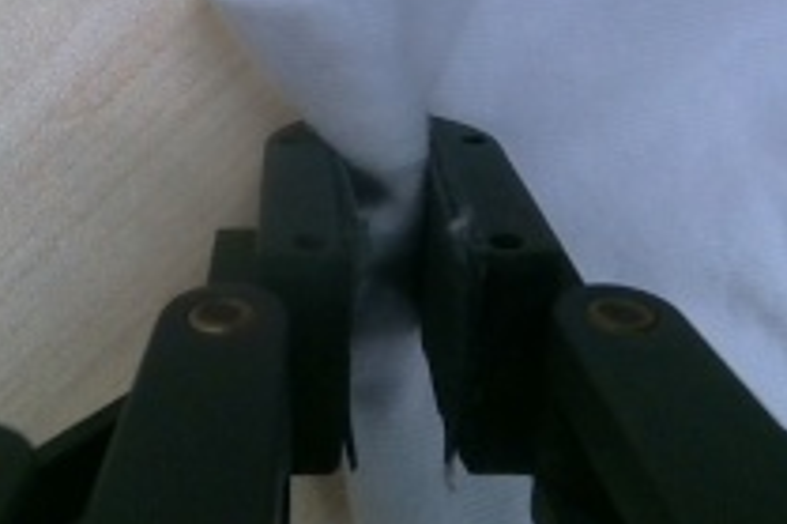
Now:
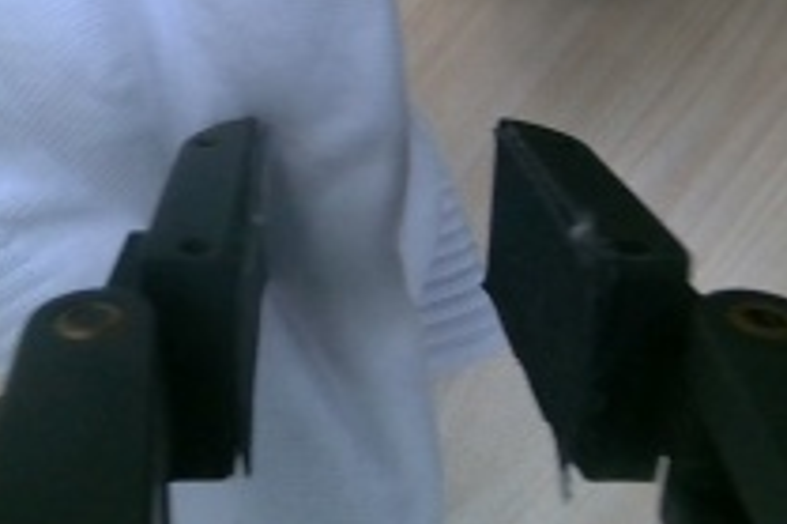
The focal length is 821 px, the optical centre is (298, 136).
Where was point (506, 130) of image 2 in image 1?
on the gripper
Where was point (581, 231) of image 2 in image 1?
on the gripper
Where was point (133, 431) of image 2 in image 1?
on the gripper
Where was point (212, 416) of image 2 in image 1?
on the gripper
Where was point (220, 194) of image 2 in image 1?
on the gripper
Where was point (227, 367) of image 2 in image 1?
on the gripper
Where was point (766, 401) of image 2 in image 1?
on the gripper
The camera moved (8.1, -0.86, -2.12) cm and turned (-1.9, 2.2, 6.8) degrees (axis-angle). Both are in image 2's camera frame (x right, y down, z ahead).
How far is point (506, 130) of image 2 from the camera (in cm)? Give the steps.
Same point in image 1: it moves with the camera, so can't triangulate
Estimated depth ~ 9.5 cm
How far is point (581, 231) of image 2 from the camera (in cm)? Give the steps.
Same point in image 1: it moves with the camera, so can't triangulate
Estimated depth ~ 7.4 cm
